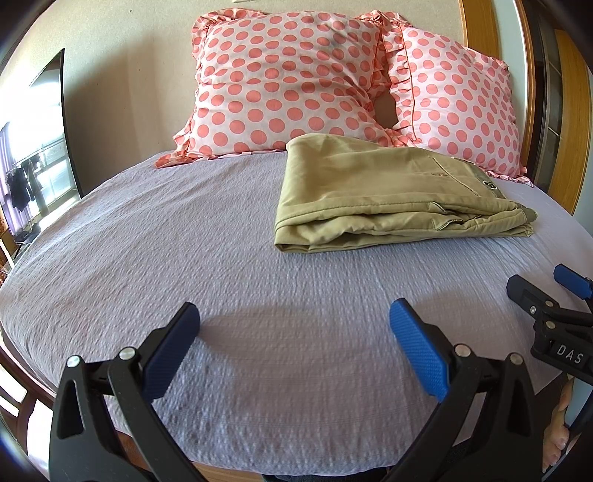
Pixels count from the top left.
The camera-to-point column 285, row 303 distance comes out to 12.2 cm.
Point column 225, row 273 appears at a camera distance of 14.1 cm.
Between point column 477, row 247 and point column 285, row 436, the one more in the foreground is point column 285, row 436.
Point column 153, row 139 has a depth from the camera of 54.8 cm.
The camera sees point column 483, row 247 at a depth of 15.7 cm.
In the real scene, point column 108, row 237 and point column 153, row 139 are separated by 54.7 cm, point to point.
